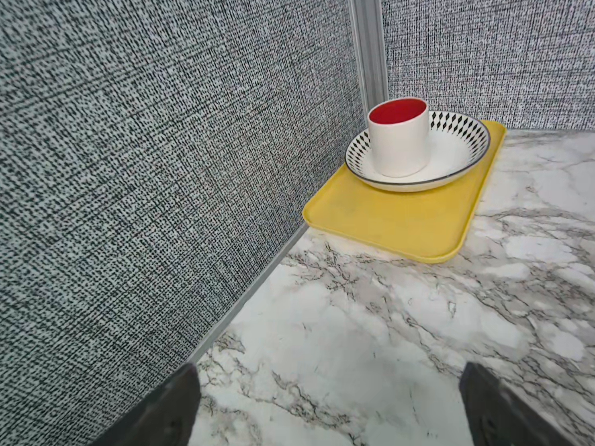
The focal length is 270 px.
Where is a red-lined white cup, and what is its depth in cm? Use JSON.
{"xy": [399, 125], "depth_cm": 33.6}
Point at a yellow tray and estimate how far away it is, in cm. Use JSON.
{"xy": [418, 224], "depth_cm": 32.8}
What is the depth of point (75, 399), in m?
0.253
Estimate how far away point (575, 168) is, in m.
0.337
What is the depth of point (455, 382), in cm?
20.9
